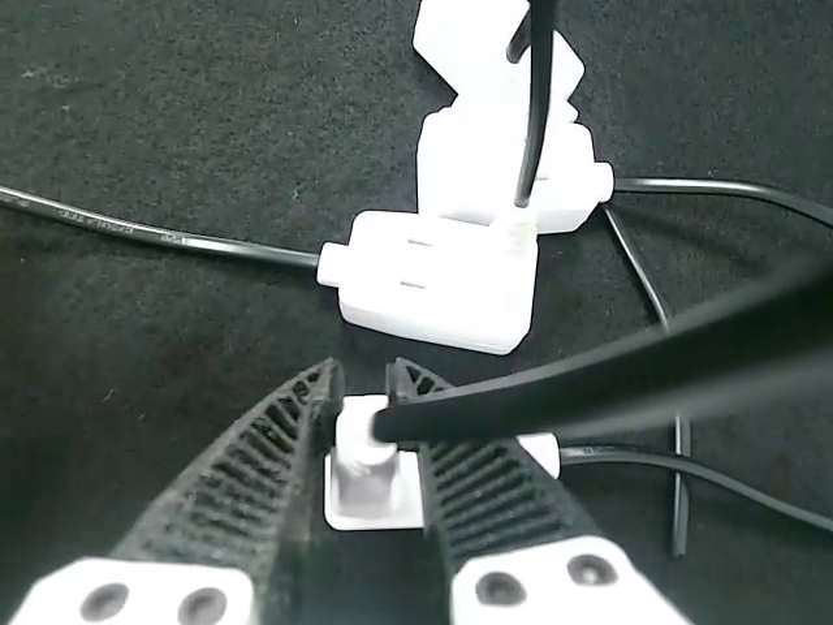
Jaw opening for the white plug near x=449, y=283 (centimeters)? 3.3 cm
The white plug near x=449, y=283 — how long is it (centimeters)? 5.7 cm
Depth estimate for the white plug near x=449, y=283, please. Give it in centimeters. 14.5 cm
